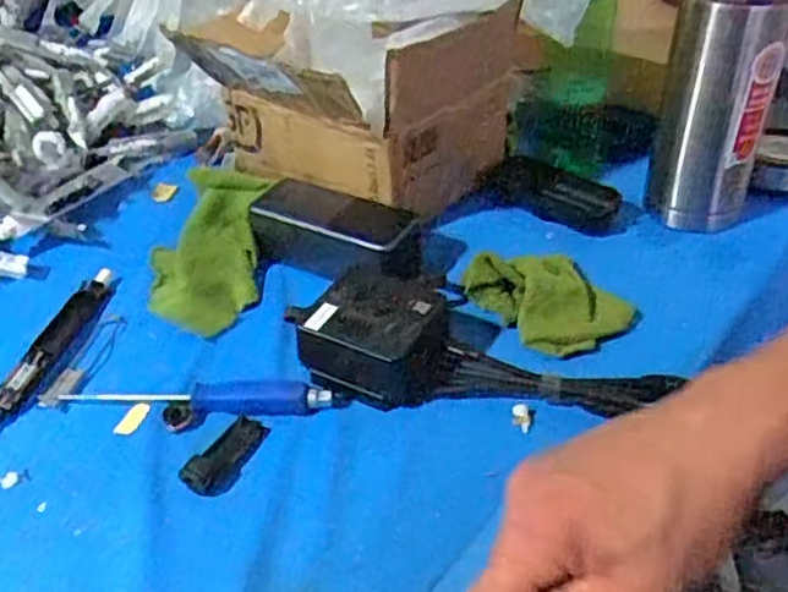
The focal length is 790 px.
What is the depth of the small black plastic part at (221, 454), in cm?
47.6
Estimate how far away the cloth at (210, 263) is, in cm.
62.6
